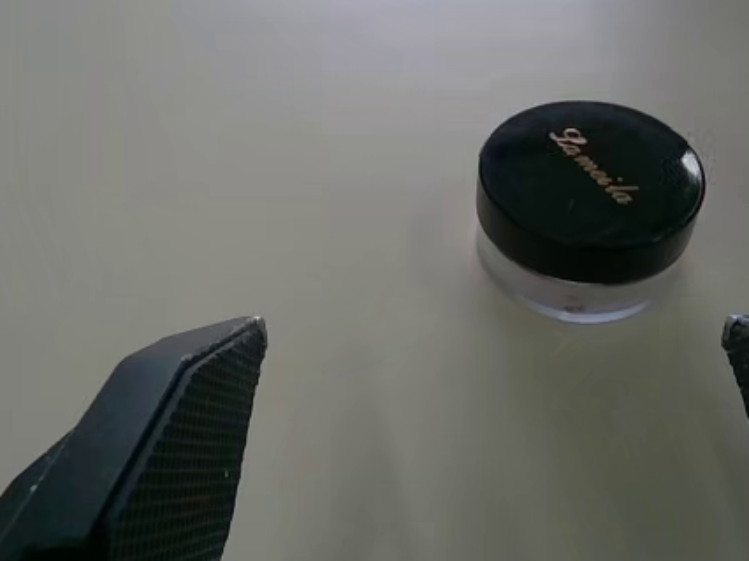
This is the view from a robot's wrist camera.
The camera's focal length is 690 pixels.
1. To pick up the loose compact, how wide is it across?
Roughly 48mm.
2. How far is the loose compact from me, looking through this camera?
Roughly 154mm.
